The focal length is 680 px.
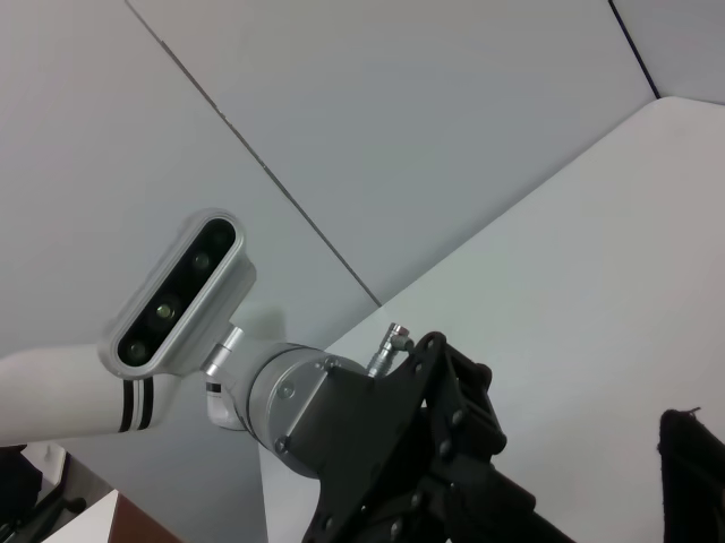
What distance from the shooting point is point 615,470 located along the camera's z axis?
0.446 meters

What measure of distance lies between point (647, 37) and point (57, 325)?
0.714 metres

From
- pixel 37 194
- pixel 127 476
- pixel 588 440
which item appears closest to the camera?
pixel 588 440

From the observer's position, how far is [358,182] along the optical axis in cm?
77.3

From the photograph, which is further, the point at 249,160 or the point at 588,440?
the point at 249,160

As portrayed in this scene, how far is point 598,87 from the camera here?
78.1 centimetres

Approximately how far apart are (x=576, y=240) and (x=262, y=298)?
0.359 meters

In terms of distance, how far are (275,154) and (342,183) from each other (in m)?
0.081

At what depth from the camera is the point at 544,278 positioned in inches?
25.74

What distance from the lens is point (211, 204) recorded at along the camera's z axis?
750mm

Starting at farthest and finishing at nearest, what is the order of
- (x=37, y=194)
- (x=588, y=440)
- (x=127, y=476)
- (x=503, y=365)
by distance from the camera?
(x=127, y=476), (x=37, y=194), (x=503, y=365), (x=588, y=440)

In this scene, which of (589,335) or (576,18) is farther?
(576,18)

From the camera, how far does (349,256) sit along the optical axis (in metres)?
0.806

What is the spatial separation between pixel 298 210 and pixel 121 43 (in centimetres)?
24.3

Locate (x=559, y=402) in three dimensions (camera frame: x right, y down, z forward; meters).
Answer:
(0.143, 0.098, 0.522)

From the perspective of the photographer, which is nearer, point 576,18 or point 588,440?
point 588,440

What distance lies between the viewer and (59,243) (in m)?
0.736

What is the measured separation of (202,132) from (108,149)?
3.77 inches

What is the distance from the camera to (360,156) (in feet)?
2.499

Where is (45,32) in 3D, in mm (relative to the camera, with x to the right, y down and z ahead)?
(-307, -228, 655)

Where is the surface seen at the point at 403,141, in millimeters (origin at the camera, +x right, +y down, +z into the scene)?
(37, -147, 765)

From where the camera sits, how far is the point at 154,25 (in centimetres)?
67.0

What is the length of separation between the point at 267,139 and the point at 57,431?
1.297 feet
